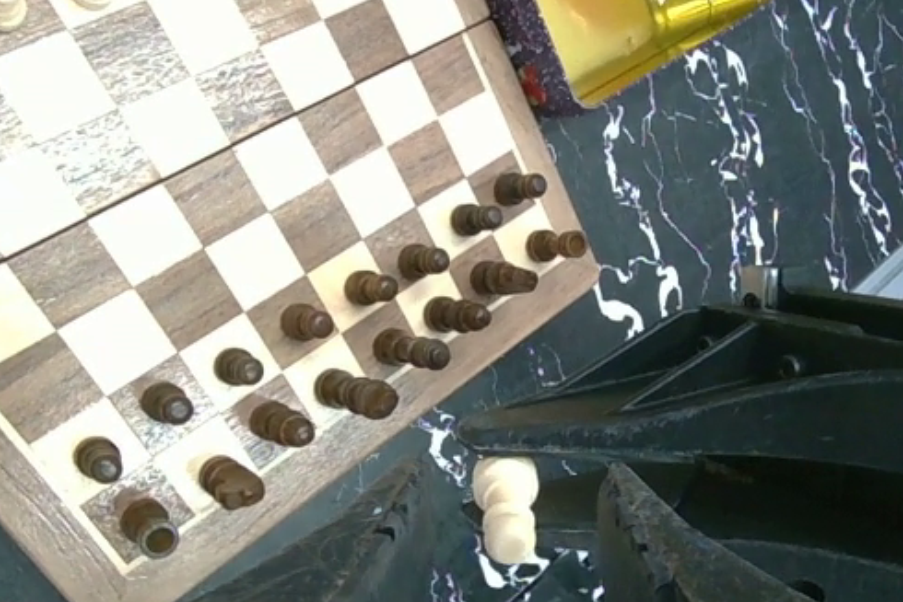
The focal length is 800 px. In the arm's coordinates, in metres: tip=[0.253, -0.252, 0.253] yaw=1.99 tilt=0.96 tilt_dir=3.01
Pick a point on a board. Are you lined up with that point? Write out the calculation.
Board: at (21, 335)
Where the gripper would land if lowered straight down: (205, 378)
Offset right in the image ≈ -0.063 m
Offset up in the image ≈ 0.019 m
Image right, in the arm's axes = (cos(yaw), sin(yaw)) = (cos(1.99), sin(1.99)) = (-0.407, 0.913)
Image up, in the arm's axes = (-sin(yaw), cos(yaw)) = (-0.913, -0.407)
Move = offset right × image right + offset up × image up = -0.063 × (-0.407, 0.913) + 0.019 × (-0.913, -0.407) = (0.008, -0.065) m
Goal = tip + move = (0.253, -0.252) + (0.008, -0.065) = (0.261, -0.317) m
Distance to move = √(0.008² + (-0.065)²) = 0.065 m
Lined up (within 0.02 m)? 0.065 ≥ 0.02, so no
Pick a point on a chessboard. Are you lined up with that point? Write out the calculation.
Chessboard: at (168, 225)
Where the gripper would land if lowered straight down: (205, 378)
Offset right in the image ≈ -0.012 m
Offset up in the image ≈ 0.060 m
Image right, in the arm's axes = (cos(yaw), sin(yaw)) = (cos(1.99), sin(1.99)) = (-0.407, 0.913)
Image up, in the arm's axes = (-sin(yaw), cos(yaw)) = (-0.913, -0.407)
Move = offset right × image right + offset up × image up = -0.012 × (-0.407, 0.913) + 0.060 × (-0.913, -0.407) = (-0.050, -0.035) m
Goal = tip + move = (0.253, -0.252) + (-0.050, -0.035) = (0.203, -0.287) m
Distance to move = √((-0.050)² + (-0.035)²) = 0.061 m
Lined up (within 0.02 m)? 0.061 ≥ 0.02, so no
